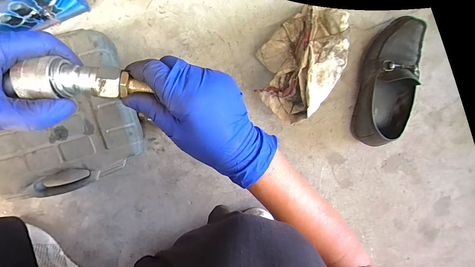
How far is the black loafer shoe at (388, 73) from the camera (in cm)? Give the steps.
Opposite edges: (402, 16), (379, 146)
Actual size parallel to the image plane ≈ 26.5 cm
Size in pixels = √((402 − 379)² + (146 − 16)²) = 132 px
Focal length ≈ 240 px
Distance = focal length × actual size / size in pixels = 240 × 26.5 / 132 = 48.2 cm
